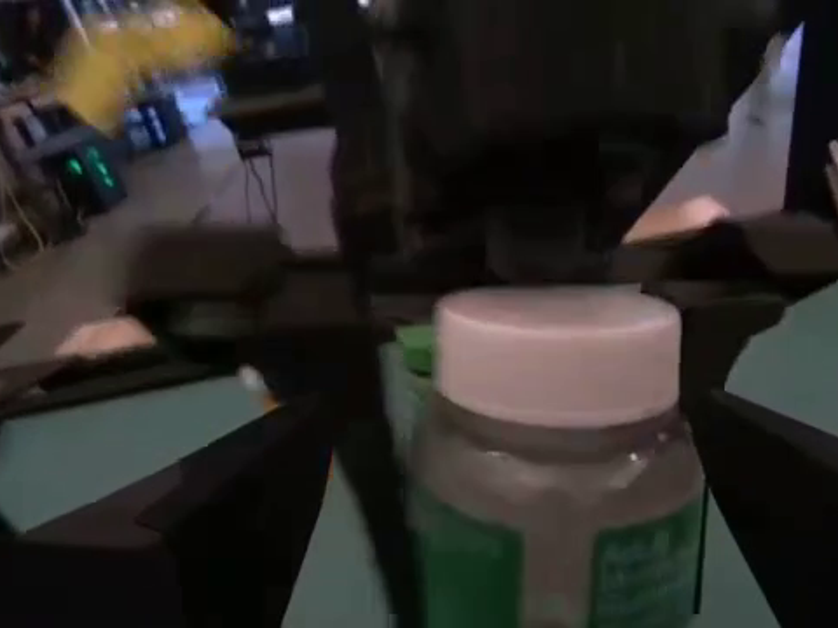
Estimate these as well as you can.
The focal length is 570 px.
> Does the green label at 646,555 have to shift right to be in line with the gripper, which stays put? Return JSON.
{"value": false}
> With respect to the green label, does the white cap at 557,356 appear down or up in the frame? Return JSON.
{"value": "up"}
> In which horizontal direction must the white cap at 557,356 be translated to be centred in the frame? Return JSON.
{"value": "left"}
